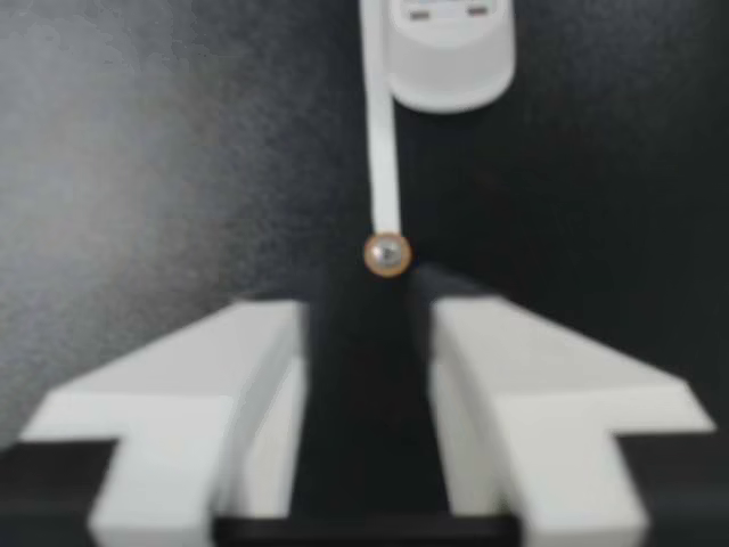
1. Could you estimate how far the spot at (565, 303) is from the camera? Report lengths in m. Number only.
0.274
2. For this image, determine the depth of the spot at (46, 83). Report lengths in m. Number only.
0.285
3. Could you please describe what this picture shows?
Two blurry white gripper fingers reach over a dark surface toward a small round silver object with a copper-coloured rim, with a narrow white strip and part of a rounded white device beyond it.
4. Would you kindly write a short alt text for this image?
White gripper fingers near a small copper-rimmed round object on a dark surface.
5. depth of the point at (387, 254)
Report lengths in m. Number only.
0.231
6. depth of the spot at (392, 471)
Report lengths in m. Number only.
0.279
